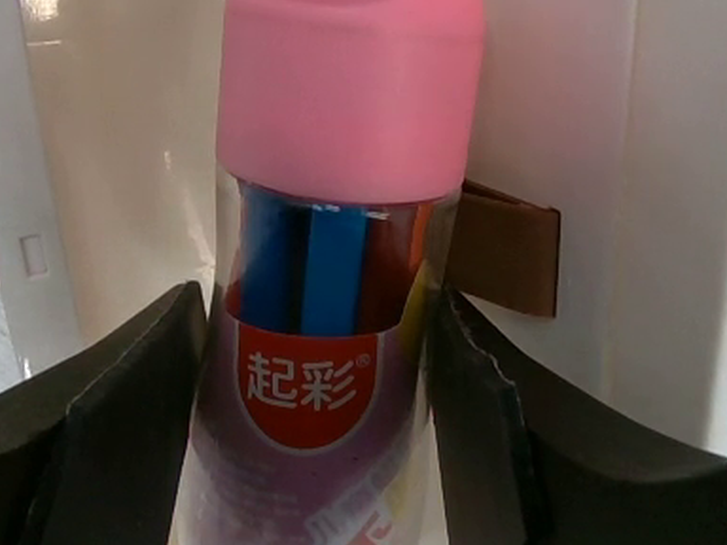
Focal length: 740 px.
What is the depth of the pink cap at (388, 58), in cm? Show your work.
Physical size ≈ 4.2 cm
Edge pixels: (224, 46), (479, 65)
Size in the image = √((479 − 224)² + (65 − 46)²) = 256 px
Depth = focal length × physical size / size in the image = 740 × 4.2 / 256 = 12.1 cm
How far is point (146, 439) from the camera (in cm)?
10.1
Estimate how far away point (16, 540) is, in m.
0.06
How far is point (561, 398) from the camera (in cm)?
8.8
